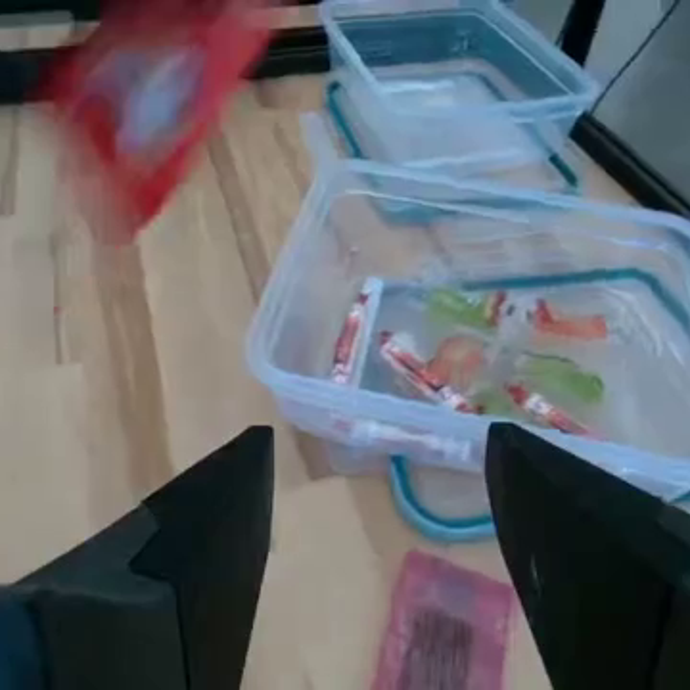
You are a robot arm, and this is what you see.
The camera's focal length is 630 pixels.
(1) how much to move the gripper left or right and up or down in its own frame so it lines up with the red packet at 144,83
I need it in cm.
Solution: Left by 6.0 centimeters, up by 6.3 centimeters.
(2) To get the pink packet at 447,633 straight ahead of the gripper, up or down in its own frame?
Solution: Down.
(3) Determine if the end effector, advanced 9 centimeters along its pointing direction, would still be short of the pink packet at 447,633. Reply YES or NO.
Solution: YES.
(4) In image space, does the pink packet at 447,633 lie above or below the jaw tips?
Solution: Below.
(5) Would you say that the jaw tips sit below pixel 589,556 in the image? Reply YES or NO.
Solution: NO.
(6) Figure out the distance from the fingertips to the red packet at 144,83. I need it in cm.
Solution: 12.4 centimeters.
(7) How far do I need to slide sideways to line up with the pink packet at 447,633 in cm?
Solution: Right by 4.3 centimeters.
